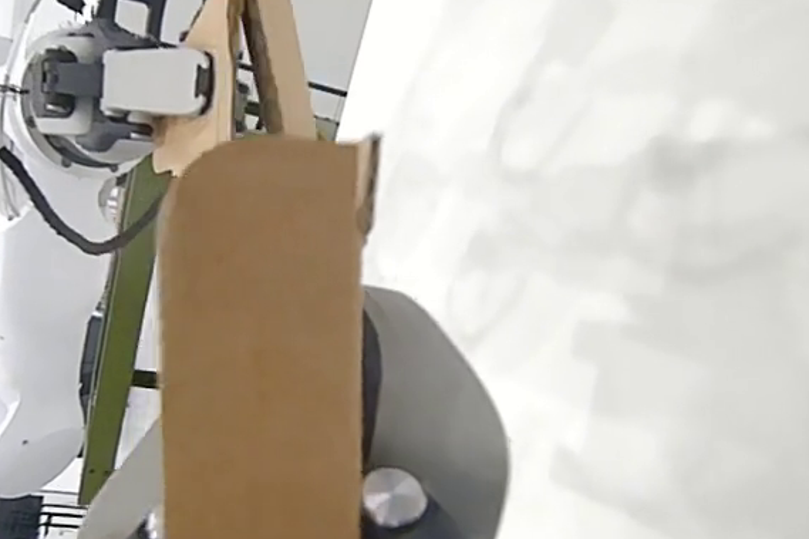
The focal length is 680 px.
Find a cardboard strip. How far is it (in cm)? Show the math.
Location: (260, 415)
Opposite edges: (158, 264), (360, 267)
Size in pixels = sqrt((360 - 158)^2 + (267 - 264)^2) = 202 px
Physical size: about 2.3 cm
Distance = focal length * physical size / size in pixels = 680 * 2.3 / 202 = 7.7 cm
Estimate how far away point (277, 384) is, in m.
0.077
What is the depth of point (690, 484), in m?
0.248
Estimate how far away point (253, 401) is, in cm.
7.7
